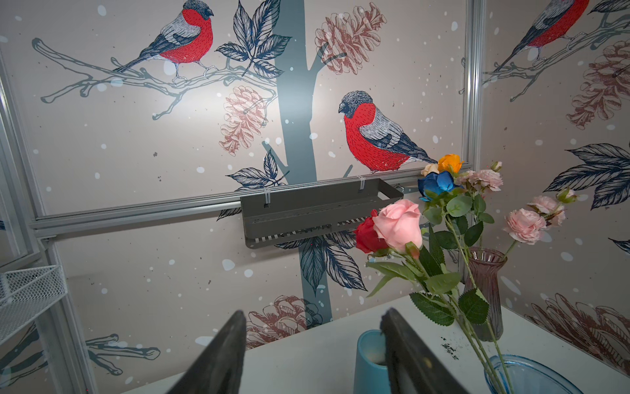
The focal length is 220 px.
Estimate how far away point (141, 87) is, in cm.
50.2
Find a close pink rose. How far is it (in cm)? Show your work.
Location: (397, 222)
Opposite edges: (377, 234), (419, 220)
Span in pixels = √((419 − 377)² + (234 − 220)²) = 44 px
Actual span ≈ 4.9 cm
Distance from the camera = focal length × actual span / span in pixels = 220 × 4.9 / 44 = 24.5 cm
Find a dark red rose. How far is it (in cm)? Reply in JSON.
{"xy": [370, 244], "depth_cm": 29.2}
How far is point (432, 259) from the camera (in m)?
0.27
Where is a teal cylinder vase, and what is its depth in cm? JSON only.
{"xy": [370, 378], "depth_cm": 32.3}
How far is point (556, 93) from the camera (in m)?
0.57
